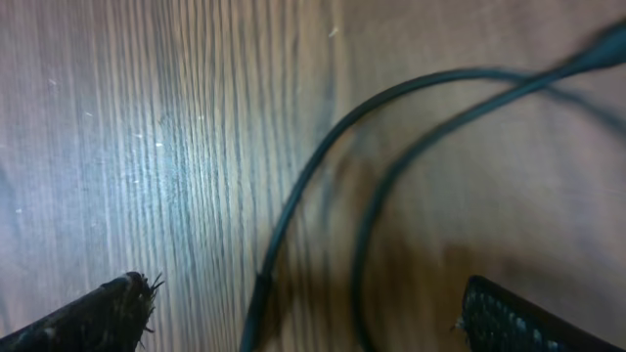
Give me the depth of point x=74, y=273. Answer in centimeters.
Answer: 14.8 centimeters
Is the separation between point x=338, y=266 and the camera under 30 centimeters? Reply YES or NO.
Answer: YES
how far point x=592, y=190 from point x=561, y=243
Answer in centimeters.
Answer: 2.2 centimeters
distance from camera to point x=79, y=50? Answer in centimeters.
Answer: 14.5 centimeters
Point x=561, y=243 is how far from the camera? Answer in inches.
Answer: 4.5 inches
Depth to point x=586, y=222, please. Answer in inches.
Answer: 4.5 inches
